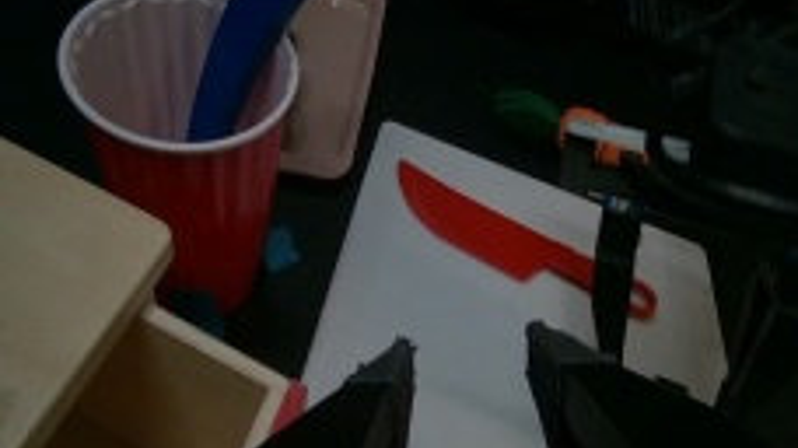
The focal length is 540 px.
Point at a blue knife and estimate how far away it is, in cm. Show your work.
Position in the image: (271, 22)
Opposite edges: (228, 3), (282, 35)
Span in the image = √((282 − 228)² + (35 − 3)²) = 63 px
Actual span ≈ 3.0 cm
Depth = focal length × actual span / span in the image = 540 × 3.0 / 63 = 25.7 cm
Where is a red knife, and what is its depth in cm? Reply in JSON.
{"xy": [488, 225], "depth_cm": 39.2}
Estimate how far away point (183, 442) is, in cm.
22.8
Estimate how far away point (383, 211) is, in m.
0.377
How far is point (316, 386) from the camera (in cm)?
29.8
